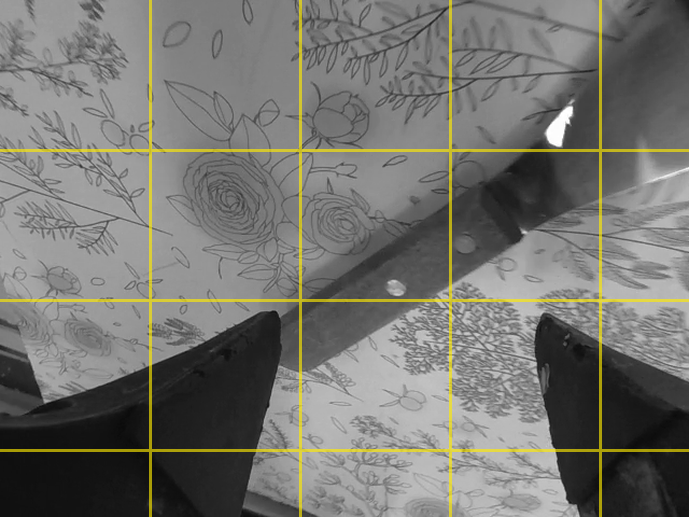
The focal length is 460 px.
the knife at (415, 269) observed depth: 6.1 inches.
